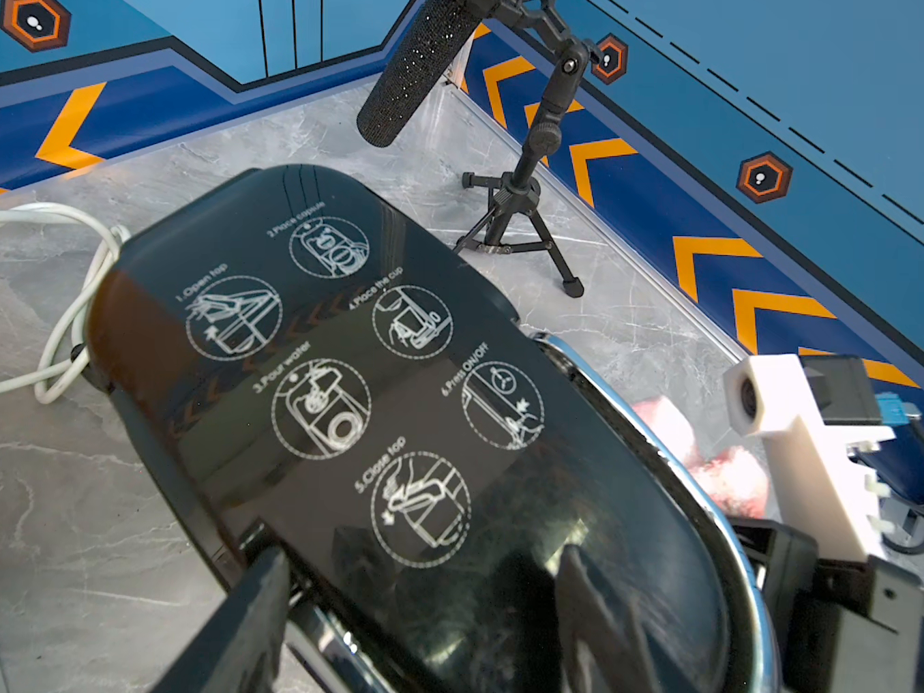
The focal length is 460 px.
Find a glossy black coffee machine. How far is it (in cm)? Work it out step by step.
Pixel: (354, 425)
Edge pixels: (287, 640), (577, 357)
Size in pixels = √((577 − 287)² + (640 − 357)²) = 405 px
True size ≈ 9.4 cm
Depth = focal length × true size ÷ size in pixels = 460 × 9.4 ÷ 405 = 10.7 cm
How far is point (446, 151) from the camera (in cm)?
53.7
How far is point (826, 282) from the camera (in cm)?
44.1
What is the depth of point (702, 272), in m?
0.53
